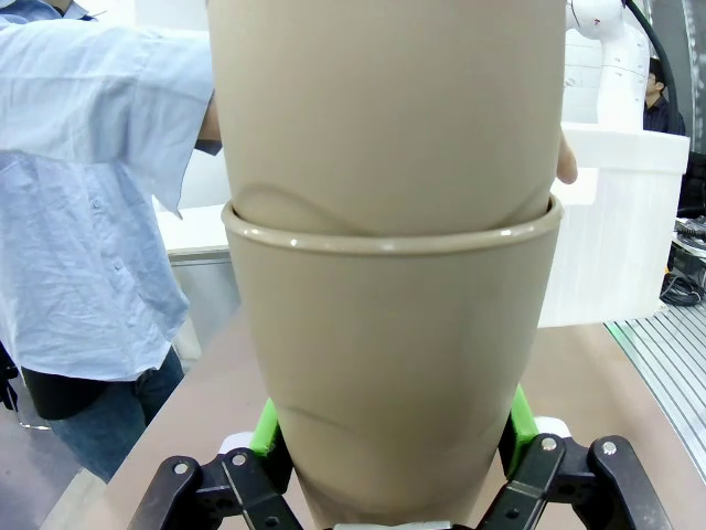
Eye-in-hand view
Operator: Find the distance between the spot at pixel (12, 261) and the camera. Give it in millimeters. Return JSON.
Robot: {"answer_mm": 375}
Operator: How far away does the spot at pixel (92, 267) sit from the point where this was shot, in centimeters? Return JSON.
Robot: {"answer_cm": 44.9}
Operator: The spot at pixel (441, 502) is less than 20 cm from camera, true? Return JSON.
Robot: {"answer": true}
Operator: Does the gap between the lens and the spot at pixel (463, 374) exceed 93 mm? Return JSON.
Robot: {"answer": false}
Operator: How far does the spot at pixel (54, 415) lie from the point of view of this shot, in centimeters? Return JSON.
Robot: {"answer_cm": 45.6}
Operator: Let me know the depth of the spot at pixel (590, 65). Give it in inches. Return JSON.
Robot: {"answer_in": 105.6}
